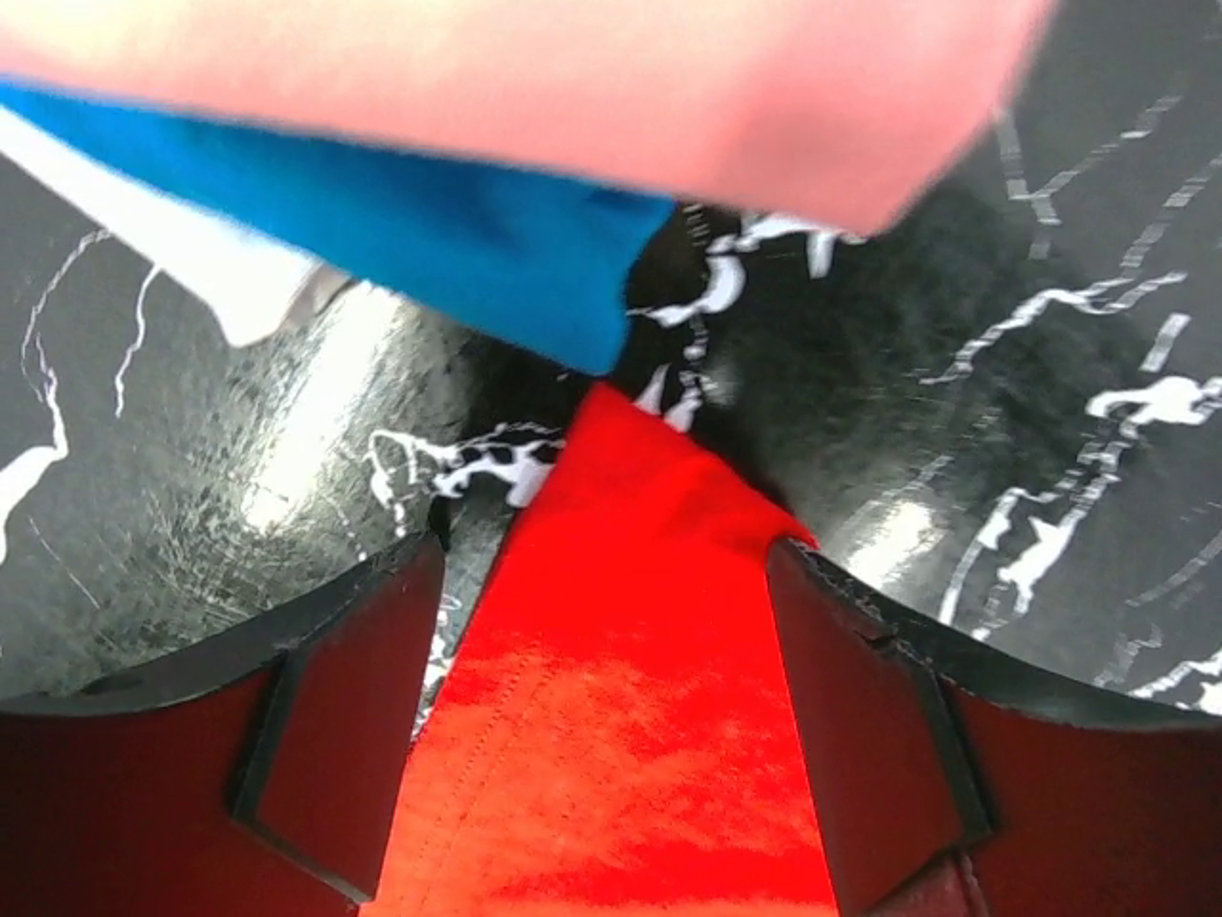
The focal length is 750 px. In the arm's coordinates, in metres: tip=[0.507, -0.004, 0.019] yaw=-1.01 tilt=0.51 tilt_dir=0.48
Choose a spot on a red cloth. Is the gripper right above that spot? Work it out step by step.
Red cloth: pixel (604, 765)
Where the gripper would land: (603, 550)
Offset right in the picture ≈ 0.001 m
Offset up in the picture ≈ -0.056 m
Picture right, in the arm's axes = (cos(yaw), sin(yaw)) = (cos(-1.01), sin(-1.01)) = (0.532, -0.847)
Picture up, in the arm's axes = (-sin(yaw), cos(yaw)) = (0.847, 0.532)
Move = offset right * picture right + offset up * picture up = 0.001 * (0.532, -0.847) + (-0.056) * (0.847, 0.532) = (-0.047, -0.031) m
Target = tip + move = (0.507, -0.004) + (-0.047, -0.031) = (0.460, -0.035) m
Distance to move = sqrt((-0.047)^2 + (-0.031)^2) = 0.056 m
Lined up (within 0.02 m)? 0.056 >= 0.02, so no
